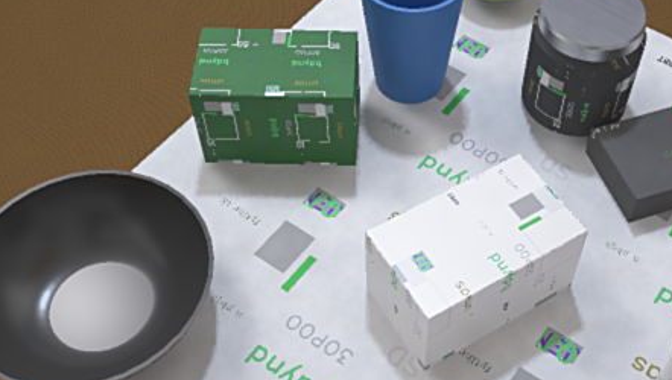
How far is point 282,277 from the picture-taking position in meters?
0.664

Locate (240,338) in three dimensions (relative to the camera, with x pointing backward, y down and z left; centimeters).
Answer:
(-63.8, 10.0, 6.4)

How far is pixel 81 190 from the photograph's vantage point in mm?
670

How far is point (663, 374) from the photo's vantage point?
549 mm

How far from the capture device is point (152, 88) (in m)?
1.881

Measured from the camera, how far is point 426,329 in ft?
1.872

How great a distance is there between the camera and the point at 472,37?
0.797 m

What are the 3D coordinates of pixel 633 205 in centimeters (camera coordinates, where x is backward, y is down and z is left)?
(-66.2, 1.2, -21.4)

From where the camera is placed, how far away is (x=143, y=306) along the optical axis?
25.64 inches

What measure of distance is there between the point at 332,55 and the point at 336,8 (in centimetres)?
15.5

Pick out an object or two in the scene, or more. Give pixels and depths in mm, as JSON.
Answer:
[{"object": "box", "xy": [472, 259], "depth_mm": 582}]

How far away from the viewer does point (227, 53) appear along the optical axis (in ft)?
2.255
